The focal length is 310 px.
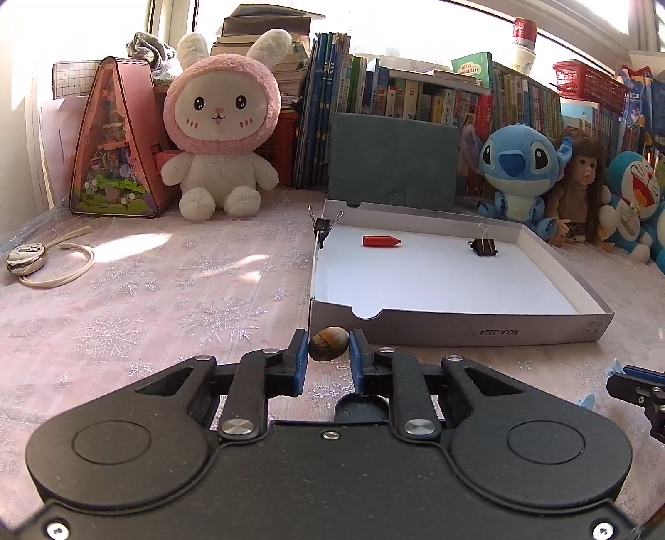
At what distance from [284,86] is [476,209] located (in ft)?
1.339

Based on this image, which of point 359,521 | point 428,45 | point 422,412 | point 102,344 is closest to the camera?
point 359,521

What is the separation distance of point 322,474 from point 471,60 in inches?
29.19

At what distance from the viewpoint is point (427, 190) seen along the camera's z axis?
495 mm

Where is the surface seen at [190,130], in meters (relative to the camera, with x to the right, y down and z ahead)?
(-0.186, -0.176, 0.359)

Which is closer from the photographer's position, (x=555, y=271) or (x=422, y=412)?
(x=422, y=412)

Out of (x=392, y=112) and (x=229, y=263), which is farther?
(x=392, y=112)

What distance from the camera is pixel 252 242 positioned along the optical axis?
34.7 cm

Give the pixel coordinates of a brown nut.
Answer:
(328,343)

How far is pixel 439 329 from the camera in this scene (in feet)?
0.699

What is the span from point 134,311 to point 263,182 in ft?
0.943

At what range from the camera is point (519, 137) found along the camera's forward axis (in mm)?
410

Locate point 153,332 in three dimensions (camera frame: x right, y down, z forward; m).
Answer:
(-0.135, 0.054, 0.206)

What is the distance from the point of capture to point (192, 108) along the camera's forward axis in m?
0.340

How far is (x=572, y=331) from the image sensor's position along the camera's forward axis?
21.6cm

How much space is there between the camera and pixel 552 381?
0.618 feet

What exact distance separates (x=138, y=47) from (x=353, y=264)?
614 mm

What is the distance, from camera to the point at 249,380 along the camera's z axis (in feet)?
0.264
